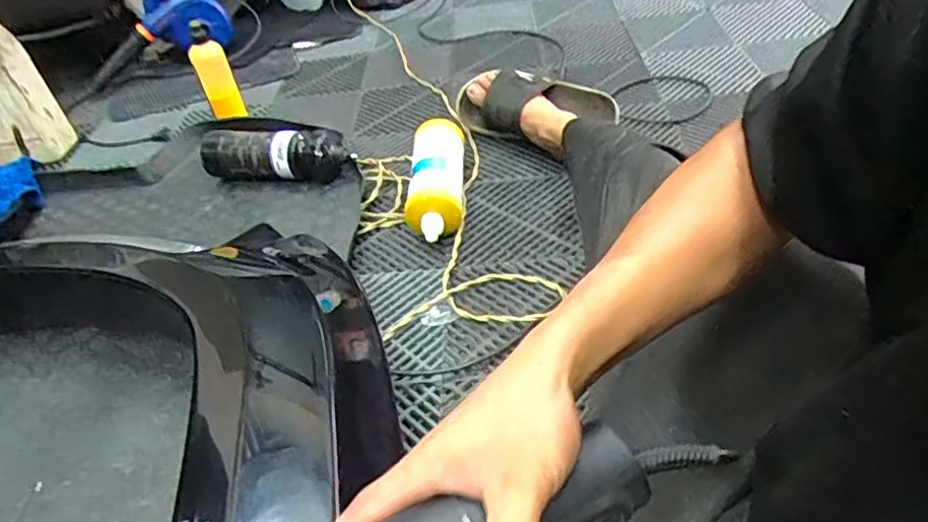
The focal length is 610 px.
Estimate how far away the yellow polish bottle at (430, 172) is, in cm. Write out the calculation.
Endpoints: (447, 118), (430, 243)
Real size ≈ 19.7 cm
Size in the image = √((447 - 430)² + (243 - 118)²) = 126 px
Depth = focal length × real size / size in the image = 610 × 19.7 / 126 = 95.4 cm
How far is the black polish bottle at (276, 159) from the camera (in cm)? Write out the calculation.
Endpoints: (199, 153), (352, 157)
Real size ≈ 26.5 cm
Size in the image = √((352 - 199)² + (157 - 153)²) = 153 px
Depth = focal length × real size / size in the image = 610 × 26.5 / 153 = 105.7 cm
